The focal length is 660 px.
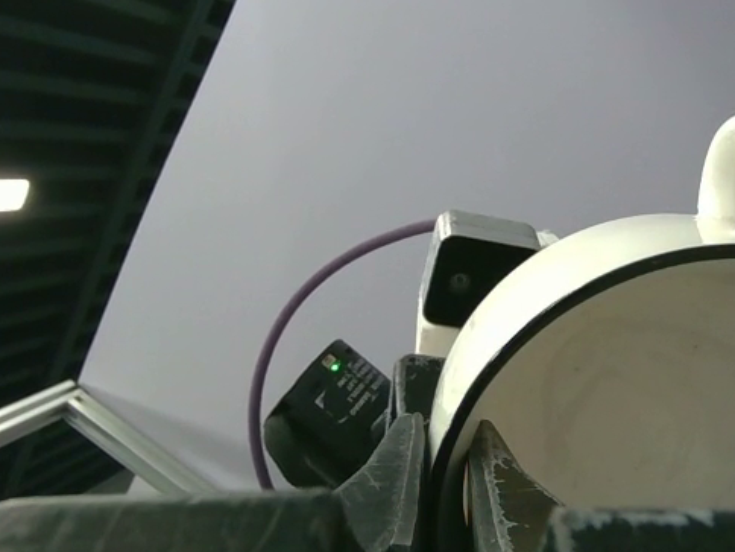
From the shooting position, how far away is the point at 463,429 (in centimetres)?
11.6

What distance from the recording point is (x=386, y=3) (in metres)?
0.67

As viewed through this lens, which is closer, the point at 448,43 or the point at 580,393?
the point at 580,393

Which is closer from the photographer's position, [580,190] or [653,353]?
[653,353]

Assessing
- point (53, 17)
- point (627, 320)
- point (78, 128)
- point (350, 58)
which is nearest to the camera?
point (627, 320)

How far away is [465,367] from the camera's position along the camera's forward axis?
124mm

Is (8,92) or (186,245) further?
(8,92)

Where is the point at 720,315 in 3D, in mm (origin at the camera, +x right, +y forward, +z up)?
(80, 140, -9)

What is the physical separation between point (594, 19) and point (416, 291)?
13.03 inches

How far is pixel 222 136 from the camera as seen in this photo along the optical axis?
792 mm

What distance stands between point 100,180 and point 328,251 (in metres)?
2.26

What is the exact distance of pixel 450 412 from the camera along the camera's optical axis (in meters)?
0.12

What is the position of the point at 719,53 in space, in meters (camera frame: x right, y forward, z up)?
(0.317, 0.551, 0.200)

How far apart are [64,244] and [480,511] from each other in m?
2.93

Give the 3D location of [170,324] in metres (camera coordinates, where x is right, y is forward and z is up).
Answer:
(-0.247, 0.887, -0.062)

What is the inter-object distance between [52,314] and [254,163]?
247.6 centimetres

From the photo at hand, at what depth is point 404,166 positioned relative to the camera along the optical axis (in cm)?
70.4

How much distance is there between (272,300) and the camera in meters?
0.81

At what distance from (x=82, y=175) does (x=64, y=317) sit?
677mm

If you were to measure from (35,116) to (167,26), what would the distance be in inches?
22.75

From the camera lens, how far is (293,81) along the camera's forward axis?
738mm

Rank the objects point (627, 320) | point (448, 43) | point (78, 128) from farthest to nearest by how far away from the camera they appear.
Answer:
point (78, 128) → point (448, 43) → point (627, 320)

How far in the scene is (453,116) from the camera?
0.67m
